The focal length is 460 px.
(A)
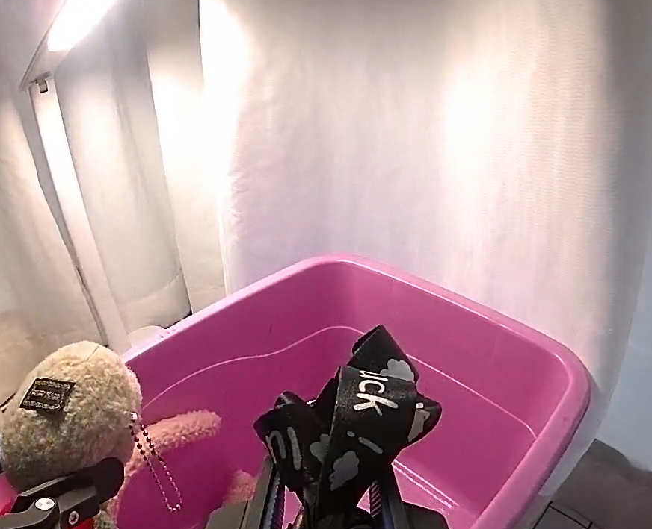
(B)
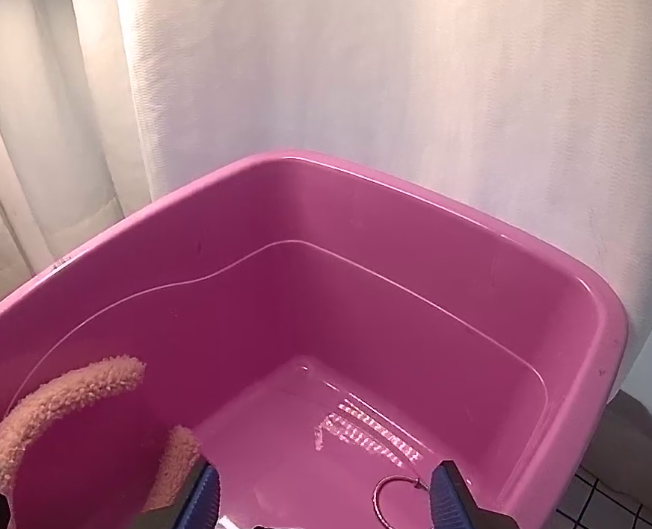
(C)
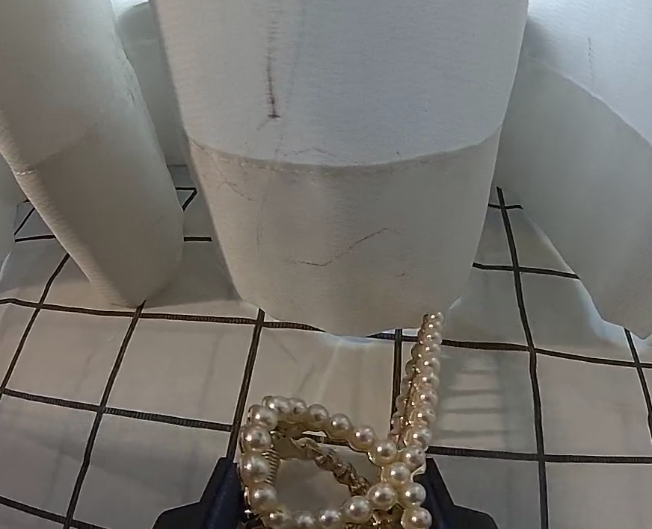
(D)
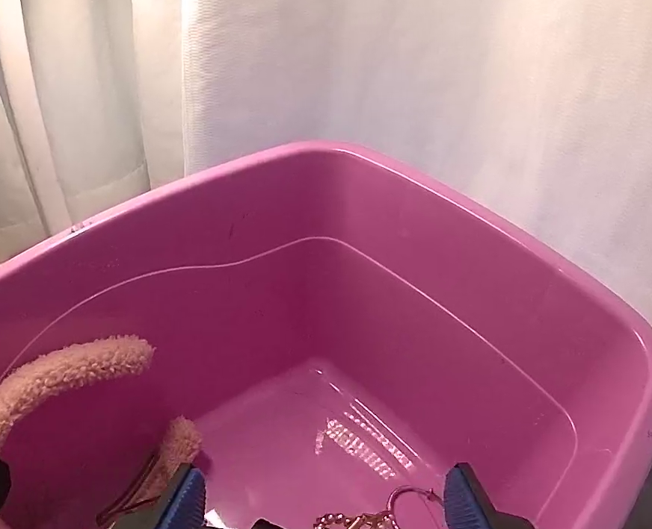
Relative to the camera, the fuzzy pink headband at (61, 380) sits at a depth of twenty centimetres.
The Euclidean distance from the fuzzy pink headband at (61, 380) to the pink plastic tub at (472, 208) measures twenty-three centimetres.
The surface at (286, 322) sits thirty-four centimetres from the camera.
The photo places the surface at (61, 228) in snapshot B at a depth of forty-nine centimetres.
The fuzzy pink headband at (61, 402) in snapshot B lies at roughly twenty-one centimetres from the camera.
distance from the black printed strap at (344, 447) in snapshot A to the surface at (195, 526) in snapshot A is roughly thirty-four centimetres
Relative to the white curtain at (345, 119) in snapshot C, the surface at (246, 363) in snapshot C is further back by five centimetres.
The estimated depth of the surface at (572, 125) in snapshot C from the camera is fifteen centimetres.
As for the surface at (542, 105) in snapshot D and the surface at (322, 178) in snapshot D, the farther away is the surface at (322, 178) in snapshot D.
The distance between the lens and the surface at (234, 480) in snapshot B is thirty-one centimetres.
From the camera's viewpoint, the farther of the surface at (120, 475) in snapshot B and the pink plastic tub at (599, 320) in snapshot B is the surface at (120, 475) in snapshot B.
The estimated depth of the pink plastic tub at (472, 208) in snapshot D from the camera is twenty-three centimetres.
